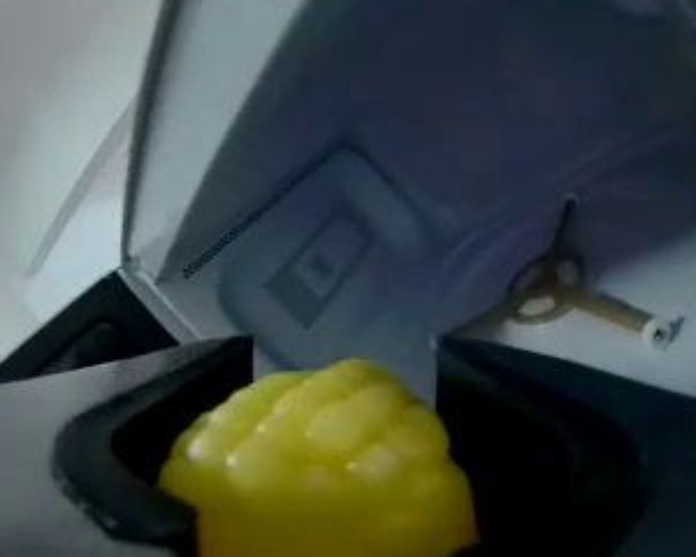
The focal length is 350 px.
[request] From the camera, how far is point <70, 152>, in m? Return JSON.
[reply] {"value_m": 1.86}
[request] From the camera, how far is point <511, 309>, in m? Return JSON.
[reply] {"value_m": 0.24}
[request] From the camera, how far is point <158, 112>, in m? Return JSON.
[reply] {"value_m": 0.09}
